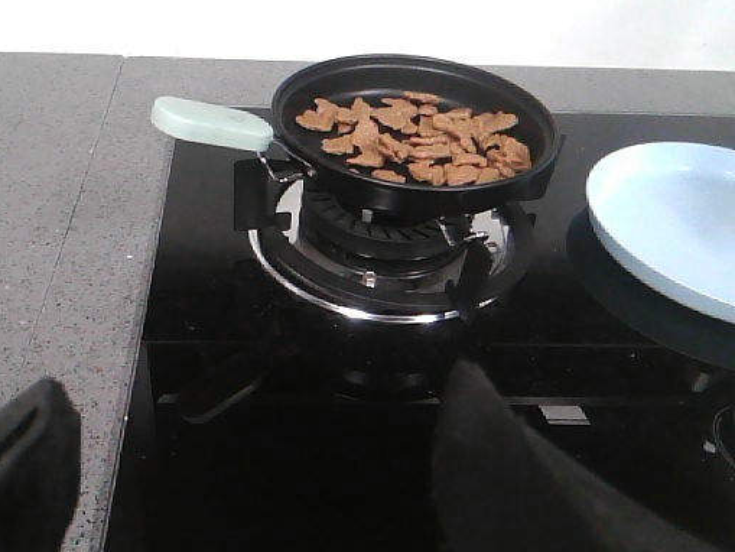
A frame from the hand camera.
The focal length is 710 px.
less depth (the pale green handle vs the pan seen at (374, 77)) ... The pale green handle
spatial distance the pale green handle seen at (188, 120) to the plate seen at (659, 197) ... 13.6 inches
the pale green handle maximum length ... 2.4 inches
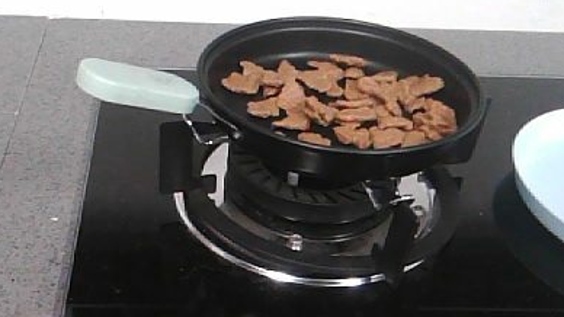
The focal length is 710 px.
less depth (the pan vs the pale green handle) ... The pale green handle
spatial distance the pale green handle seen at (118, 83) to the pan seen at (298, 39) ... 7.2 inches
